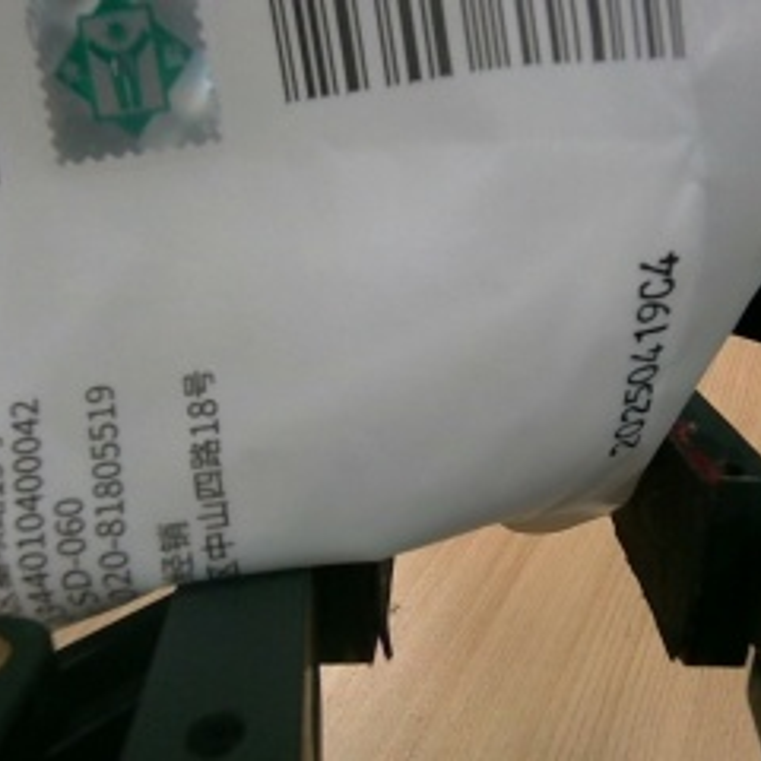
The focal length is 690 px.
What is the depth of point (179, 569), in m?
0.062
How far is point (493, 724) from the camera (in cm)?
18.7
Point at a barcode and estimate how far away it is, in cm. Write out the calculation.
Location: (350, 42)
Edges: (277, 50), (683, 50)
Span in the image = 683 - 277 = 406 px
Actual span ≈ 3.4 cm
Distance from the camera = focal length × actual span / span in the image = 690 × 3.4 / 406 = 5.8 cm
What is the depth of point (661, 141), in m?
0.060
